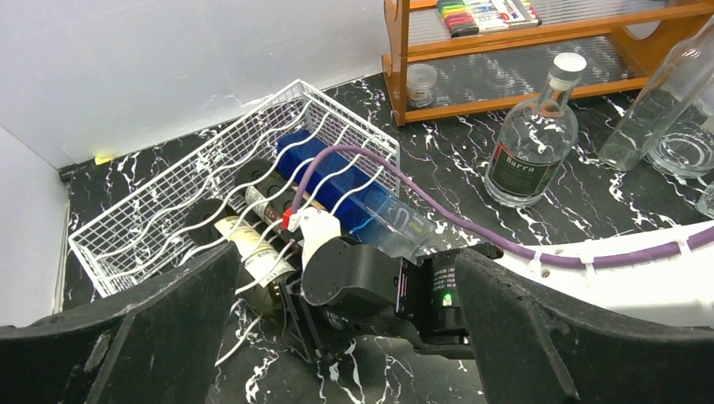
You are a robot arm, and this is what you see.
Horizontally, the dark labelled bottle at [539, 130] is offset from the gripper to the right.
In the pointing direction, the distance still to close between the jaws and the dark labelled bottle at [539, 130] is 11.1 inches.
